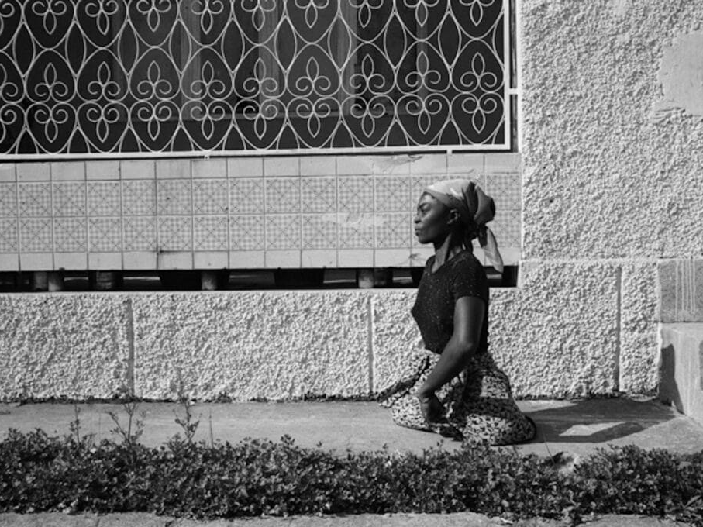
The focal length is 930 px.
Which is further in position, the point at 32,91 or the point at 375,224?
the point at 32,91

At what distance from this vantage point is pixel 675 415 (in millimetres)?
5389

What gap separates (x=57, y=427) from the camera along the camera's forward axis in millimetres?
5310

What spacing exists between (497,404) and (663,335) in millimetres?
1576

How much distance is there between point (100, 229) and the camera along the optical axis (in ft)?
19.9

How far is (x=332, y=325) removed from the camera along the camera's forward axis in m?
5.84

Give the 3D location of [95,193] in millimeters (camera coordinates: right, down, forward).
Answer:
(-1667, -457, 6068)

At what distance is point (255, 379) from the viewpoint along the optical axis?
5.90 m

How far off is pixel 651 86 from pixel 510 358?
1.90 m

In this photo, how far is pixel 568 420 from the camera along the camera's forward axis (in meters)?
5.26

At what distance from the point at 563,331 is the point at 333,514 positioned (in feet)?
7.51

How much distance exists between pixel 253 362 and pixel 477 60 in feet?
11.9

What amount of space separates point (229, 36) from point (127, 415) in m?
4.68

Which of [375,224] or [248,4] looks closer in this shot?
[375,224]

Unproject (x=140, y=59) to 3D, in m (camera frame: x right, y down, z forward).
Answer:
(-1.37, -1.33, 6.06)

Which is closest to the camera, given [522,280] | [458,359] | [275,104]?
[458,359]

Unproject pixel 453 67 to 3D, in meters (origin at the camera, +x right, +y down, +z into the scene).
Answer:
(0.64, -1.23, 5.85)

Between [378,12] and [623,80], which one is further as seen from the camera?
[378,12]

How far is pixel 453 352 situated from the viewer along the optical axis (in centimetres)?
445

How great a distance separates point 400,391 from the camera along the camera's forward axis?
16.7 ft

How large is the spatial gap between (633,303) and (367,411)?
1.78m

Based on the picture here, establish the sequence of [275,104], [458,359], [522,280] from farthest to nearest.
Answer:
[275,104], [522,280], [458,359]

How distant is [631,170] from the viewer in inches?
228
